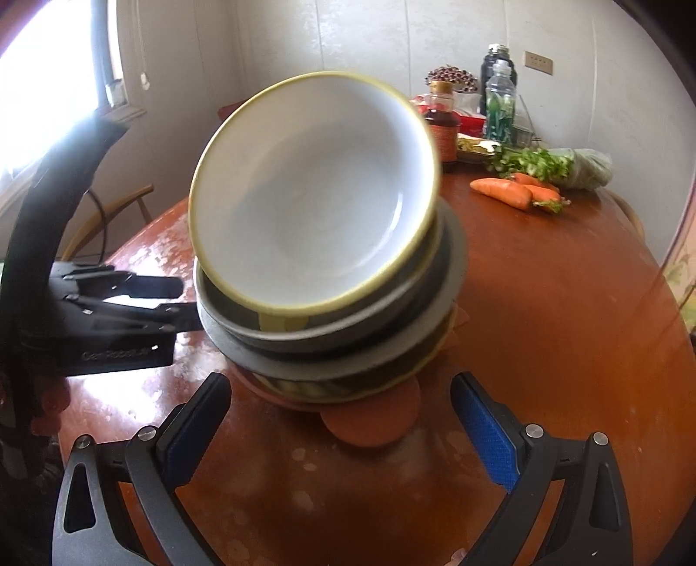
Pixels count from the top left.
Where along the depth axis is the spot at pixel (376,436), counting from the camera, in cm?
10.5 centimetres
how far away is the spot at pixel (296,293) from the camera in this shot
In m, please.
0.103 metres
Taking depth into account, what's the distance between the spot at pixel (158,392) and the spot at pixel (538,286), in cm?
31.7 centimetres
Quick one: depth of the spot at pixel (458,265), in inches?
4.3 inches
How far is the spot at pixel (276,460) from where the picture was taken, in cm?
12.1 centimetres
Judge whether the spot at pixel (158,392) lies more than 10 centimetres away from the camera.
yes
